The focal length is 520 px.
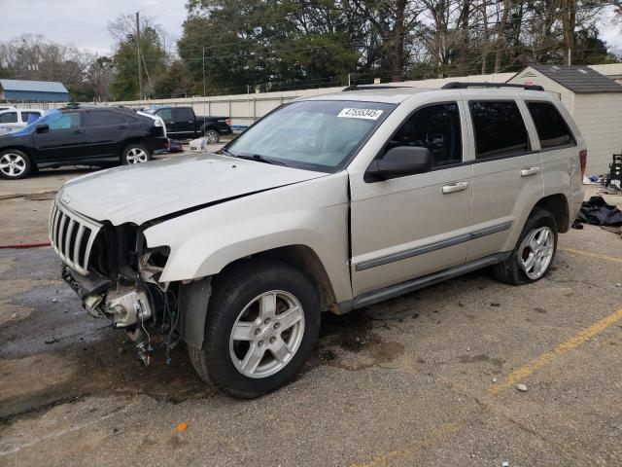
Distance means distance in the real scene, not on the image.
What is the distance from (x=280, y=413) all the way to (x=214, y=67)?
153 ft

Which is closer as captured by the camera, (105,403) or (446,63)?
(105,403)

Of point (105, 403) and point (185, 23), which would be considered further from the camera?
point (185, 23)

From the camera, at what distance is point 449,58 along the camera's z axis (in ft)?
97.9

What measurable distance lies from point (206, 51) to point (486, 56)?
29.0 meters

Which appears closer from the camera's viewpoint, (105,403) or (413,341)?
(105,403)

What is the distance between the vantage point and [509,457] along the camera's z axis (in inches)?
106

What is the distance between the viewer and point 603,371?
139 inches

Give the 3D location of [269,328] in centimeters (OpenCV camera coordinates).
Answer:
(-25, 57, 313)

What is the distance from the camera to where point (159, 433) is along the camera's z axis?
2.85 m

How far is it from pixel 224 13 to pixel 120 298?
48.9 metres

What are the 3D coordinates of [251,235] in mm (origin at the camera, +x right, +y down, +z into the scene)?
(-330, 13, 2885)

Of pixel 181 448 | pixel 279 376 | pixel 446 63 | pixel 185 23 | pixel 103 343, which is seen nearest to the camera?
pixel 181 448

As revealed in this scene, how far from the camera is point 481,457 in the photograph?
8.84 feet

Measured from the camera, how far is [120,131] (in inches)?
516

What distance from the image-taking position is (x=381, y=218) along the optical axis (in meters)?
3.51

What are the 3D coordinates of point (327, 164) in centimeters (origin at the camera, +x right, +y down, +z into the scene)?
(11, -46, 348)

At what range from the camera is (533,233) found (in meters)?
4.95

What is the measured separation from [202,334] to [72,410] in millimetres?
979

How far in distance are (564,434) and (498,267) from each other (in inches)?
90.6

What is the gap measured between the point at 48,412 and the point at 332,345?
1.90 metres

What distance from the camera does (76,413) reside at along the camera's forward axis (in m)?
3.04

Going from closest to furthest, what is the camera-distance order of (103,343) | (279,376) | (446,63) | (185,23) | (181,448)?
(181,448)
(279,376)
(103,343)
(446,63)
(185,23)
